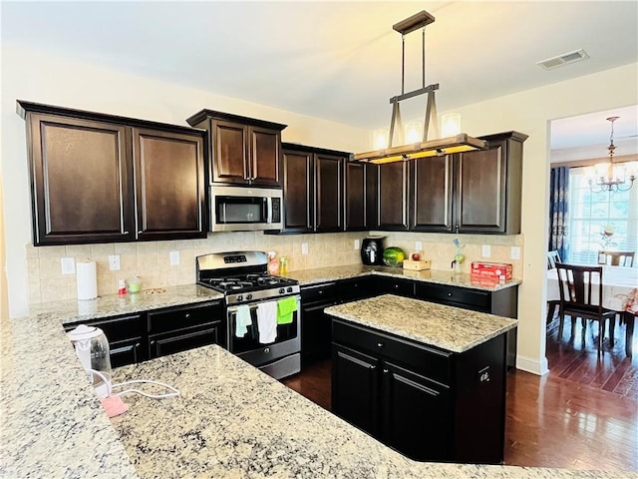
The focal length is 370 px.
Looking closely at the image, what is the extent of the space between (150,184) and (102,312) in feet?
3.39

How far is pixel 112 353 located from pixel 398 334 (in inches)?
75.8

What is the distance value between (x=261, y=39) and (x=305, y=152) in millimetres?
1563

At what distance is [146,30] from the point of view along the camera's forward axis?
2387 mm

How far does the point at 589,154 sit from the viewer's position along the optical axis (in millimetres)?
6527

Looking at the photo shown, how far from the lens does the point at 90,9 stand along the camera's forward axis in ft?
7.06

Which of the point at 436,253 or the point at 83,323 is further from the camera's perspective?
the point at 436,253

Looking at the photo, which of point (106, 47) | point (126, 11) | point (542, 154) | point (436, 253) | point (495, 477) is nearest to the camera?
point (495, 477)

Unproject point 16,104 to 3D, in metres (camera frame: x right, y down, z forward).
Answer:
(-2.15, -0.96, 2.62)

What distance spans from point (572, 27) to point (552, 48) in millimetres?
292

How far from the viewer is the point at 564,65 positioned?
9.75 ft

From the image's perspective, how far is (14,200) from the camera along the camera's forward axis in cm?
266

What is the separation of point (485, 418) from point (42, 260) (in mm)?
3192

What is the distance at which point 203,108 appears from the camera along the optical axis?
354 cm

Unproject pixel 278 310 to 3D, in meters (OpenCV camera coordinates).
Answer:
(-0.37, 0.65, 3.35)

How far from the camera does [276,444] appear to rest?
3.35 feet

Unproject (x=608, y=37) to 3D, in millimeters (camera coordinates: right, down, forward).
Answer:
(1981, -1381, 2520)

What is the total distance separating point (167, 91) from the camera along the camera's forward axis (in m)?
3.31

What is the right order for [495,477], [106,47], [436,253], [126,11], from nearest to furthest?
[495,477], [126,11], [106,47], [436,253]

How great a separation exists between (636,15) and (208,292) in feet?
11.4

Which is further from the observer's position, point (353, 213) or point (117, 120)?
point (353, 213)

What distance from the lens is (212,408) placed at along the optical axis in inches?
48.4

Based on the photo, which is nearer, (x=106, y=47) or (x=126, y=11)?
(x=126, y=11)
